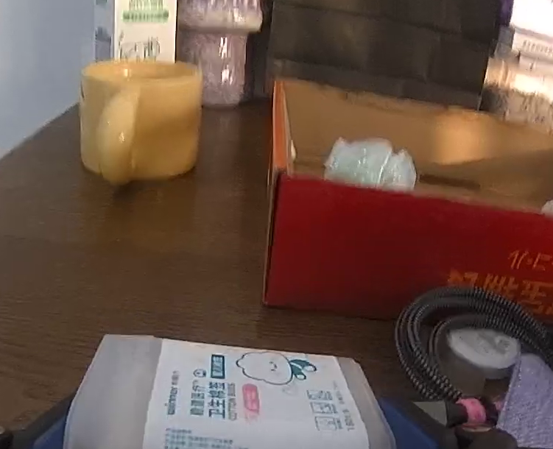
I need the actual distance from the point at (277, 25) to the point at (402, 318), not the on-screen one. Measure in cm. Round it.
44 centimeters

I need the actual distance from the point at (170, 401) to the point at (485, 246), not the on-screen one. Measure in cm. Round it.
18 centimeters

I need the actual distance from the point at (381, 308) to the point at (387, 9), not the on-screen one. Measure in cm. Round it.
42 centimeters

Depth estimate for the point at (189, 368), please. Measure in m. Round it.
0.13 meters

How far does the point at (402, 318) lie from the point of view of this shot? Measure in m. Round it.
0.24 meters

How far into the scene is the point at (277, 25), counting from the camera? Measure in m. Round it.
0.59 meters

